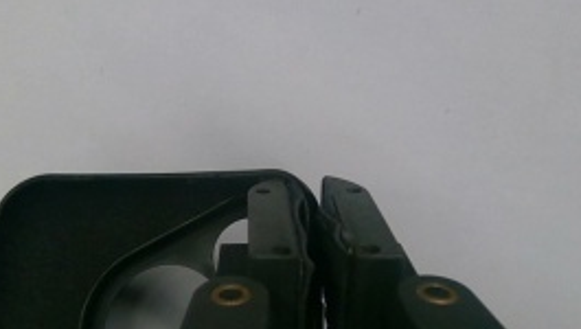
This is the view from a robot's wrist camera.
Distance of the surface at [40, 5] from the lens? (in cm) Depth: 18.0 cm.
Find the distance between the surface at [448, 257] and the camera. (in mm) About 149 mm from the camera.
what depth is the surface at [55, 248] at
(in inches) 3.6 in from the camera.
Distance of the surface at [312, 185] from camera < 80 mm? no
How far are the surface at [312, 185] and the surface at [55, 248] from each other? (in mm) It's about 84 mm.
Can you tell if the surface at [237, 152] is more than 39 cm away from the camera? no
